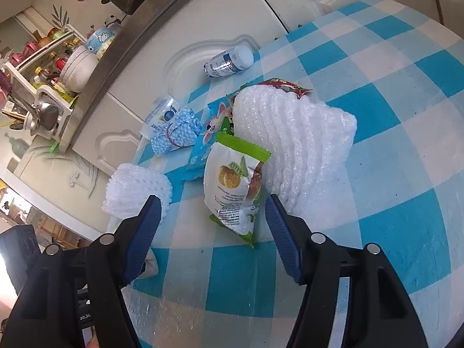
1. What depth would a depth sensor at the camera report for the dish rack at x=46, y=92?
451 mm
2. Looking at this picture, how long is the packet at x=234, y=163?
60 mm
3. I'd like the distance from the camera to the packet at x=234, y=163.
122 mm
